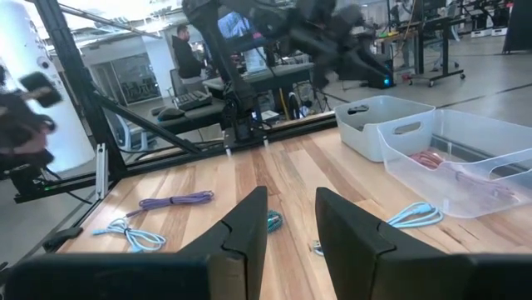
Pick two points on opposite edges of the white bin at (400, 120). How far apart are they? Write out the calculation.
True span: about 19.2 cm
Edges: (341, 138), (432, 115)
Apparent span = sqrt((432 - 341)^2 + (138 - 115)^2) = 94 px
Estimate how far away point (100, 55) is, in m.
4.021
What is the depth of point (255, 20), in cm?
58.6
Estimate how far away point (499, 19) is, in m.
4.731
